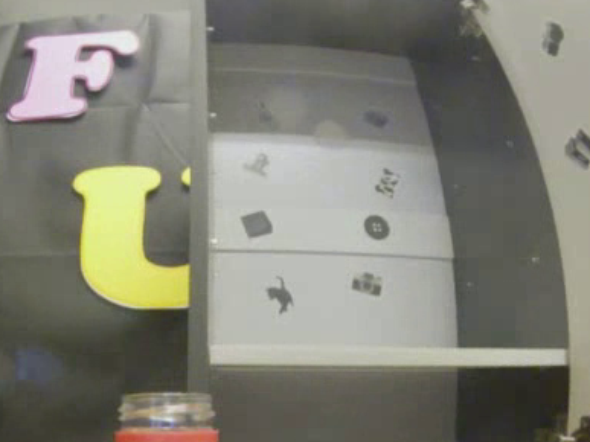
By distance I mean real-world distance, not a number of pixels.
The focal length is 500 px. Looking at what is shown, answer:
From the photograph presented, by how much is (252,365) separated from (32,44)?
1.15 m

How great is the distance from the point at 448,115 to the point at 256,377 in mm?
557

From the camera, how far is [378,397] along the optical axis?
0.63 metres

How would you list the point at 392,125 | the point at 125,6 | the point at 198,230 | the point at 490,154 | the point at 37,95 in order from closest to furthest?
the point at 198,230 → the point at 490,154 → the point at 392,125 → the point at 37,95 → the point at 125,6

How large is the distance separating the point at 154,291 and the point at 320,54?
23.47 inches

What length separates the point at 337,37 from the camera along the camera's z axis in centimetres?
86.2

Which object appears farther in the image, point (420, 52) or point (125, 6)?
point (125, 6)

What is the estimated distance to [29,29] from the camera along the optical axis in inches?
44.04

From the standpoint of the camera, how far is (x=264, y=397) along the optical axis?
1.996 feet

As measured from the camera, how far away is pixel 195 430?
11.7 cm

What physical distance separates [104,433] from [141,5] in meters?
2.58

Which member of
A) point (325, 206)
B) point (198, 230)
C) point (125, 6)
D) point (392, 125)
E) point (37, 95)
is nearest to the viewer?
point (198, 230)

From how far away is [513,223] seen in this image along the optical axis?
576 mm

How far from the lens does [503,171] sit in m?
0.60

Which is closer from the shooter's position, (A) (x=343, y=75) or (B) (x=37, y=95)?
(A) (x=343, y=75)

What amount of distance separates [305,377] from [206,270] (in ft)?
1.06

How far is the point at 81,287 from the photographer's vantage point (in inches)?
31.47

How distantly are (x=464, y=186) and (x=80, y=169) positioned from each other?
2.308 ft

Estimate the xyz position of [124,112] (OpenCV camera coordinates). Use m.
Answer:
(-0.351, -0.286, 1.006)

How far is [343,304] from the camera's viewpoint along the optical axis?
0.69 m

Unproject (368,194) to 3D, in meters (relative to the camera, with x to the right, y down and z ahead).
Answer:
(0.116, -0.051, 0.771)

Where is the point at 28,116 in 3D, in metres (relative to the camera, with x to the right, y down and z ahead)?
(-0.560, -0.298, 0.955)

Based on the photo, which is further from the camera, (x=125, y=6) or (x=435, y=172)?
(x=125, y=6)
